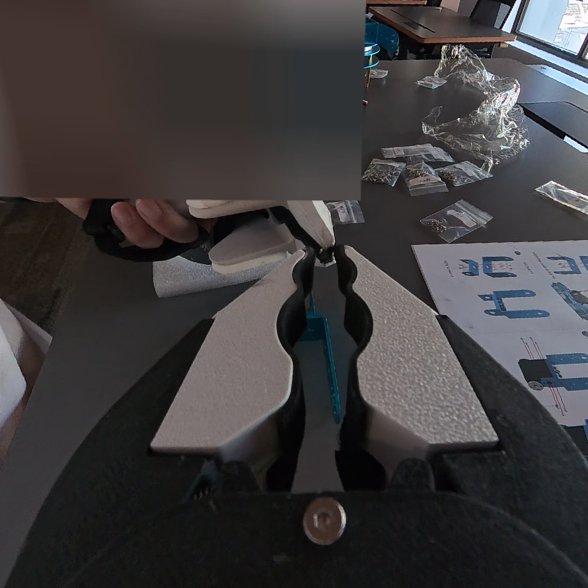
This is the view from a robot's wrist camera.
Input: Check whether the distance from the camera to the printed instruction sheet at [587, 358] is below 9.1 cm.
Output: No
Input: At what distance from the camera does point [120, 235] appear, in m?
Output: Roughly 0.215 m.
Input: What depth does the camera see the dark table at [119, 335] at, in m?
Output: Roughly 0.252 m from the viewpoint.
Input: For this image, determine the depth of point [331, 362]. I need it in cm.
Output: The depth is 20.3 cm.
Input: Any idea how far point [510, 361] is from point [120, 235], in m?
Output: Around 0.252 m, point to point.
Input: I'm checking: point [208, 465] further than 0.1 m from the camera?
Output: No
